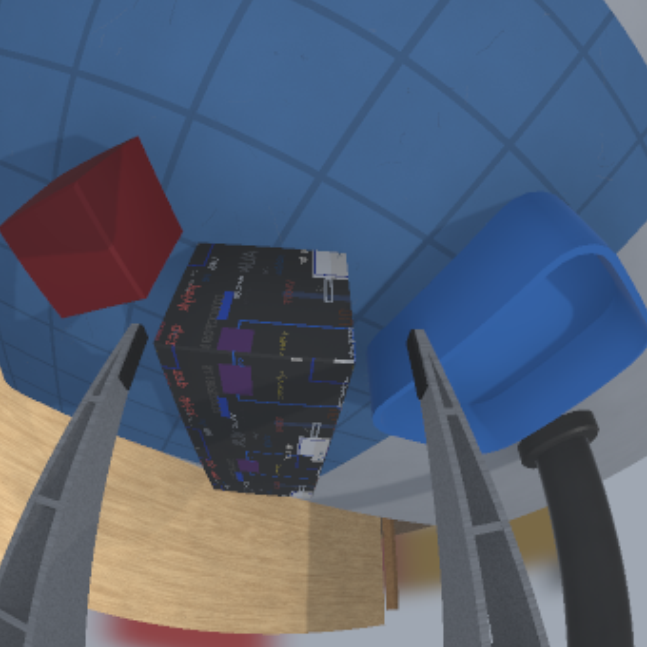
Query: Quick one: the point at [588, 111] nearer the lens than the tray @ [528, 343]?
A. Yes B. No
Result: A
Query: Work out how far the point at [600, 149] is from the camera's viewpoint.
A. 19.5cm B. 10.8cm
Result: B
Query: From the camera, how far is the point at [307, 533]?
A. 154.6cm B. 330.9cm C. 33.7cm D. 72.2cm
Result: D
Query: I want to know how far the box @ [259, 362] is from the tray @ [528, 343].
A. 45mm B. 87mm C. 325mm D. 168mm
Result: D
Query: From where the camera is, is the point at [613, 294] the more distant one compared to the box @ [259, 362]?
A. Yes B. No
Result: A
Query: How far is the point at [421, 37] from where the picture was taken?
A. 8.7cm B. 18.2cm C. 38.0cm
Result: A
